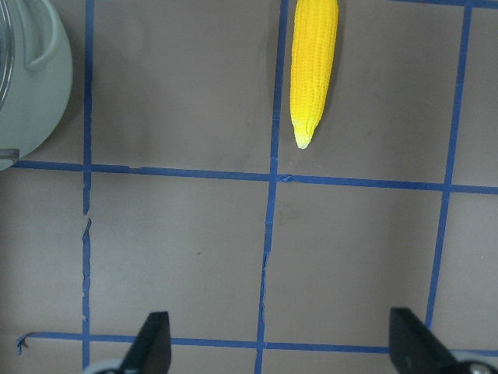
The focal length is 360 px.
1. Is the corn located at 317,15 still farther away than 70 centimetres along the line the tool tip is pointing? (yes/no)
no
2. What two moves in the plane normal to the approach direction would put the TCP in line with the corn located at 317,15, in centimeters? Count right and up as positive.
[6.2, 22.8]
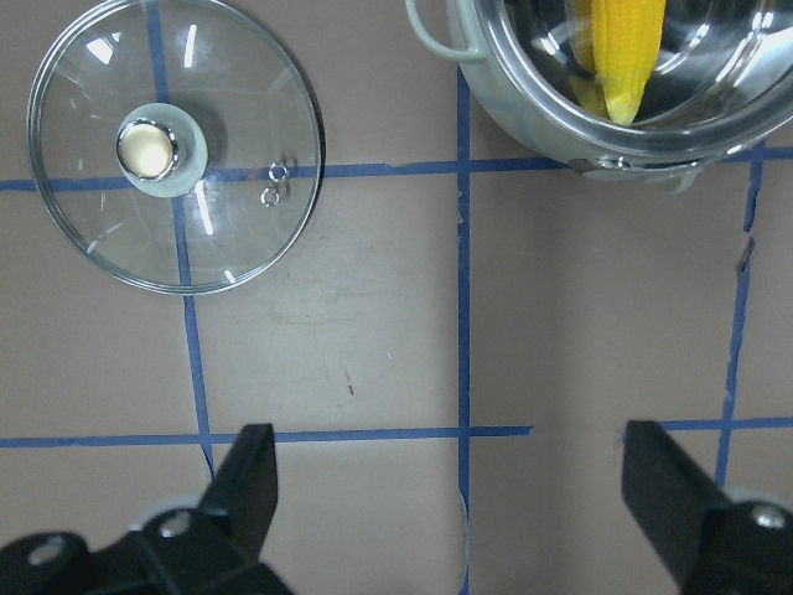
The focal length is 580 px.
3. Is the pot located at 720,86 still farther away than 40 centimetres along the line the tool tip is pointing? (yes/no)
no
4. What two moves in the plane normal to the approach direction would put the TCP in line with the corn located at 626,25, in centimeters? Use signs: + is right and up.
[12.0, 16.2]
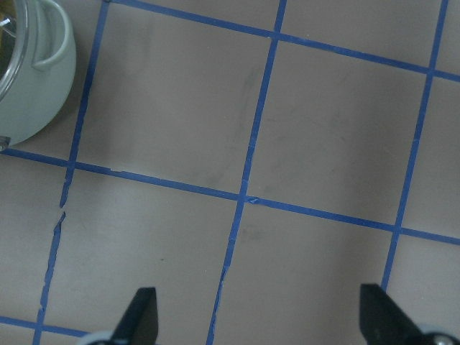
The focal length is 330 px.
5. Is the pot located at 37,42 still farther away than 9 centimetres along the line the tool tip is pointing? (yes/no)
yes
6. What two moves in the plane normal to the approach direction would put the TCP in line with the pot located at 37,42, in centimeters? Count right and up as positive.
[-21.3, 17.3]
